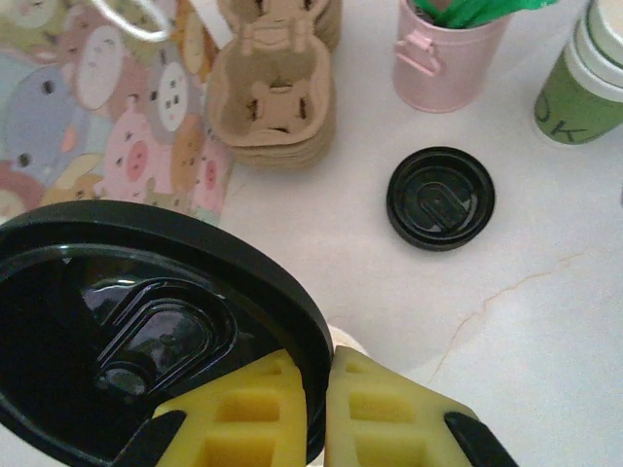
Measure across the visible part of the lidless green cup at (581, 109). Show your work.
Physical span ≈ 6.8 cm
Opposite edges: (549, 78), (606, 132)
Span in the image = √((606 - 549)² + (132 - 78)²) = 79 px
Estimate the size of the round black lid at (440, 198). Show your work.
Physical span ≈ 8.9 cm
Opposite edges: (386, 198), (494, 198)
Span in the image = 494 - 386 = 108 px
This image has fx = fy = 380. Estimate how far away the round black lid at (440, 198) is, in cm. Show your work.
Depth = focal length × physical span / span in the image = 380 × 8.9 / 108 = 31.3 cm
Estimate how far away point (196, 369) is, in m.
0.11
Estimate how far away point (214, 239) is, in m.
0.07
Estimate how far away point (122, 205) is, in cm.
7.0
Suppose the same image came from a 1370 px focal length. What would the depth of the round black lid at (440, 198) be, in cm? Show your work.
Depth = focal length × physical span / span in the image = 1370 × 8.9 / 108 = 112.9 cm
